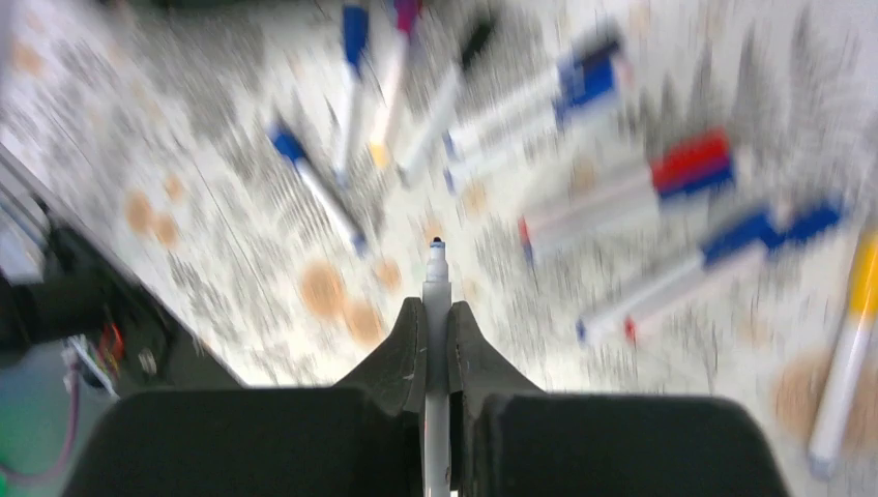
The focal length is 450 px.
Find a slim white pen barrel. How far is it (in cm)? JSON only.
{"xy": [415, 155], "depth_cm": 27.5}
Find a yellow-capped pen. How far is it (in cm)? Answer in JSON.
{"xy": [830, 424], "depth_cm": 19.5}
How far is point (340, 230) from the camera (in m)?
0.30
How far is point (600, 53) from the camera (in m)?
0.23
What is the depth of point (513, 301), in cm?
26.0
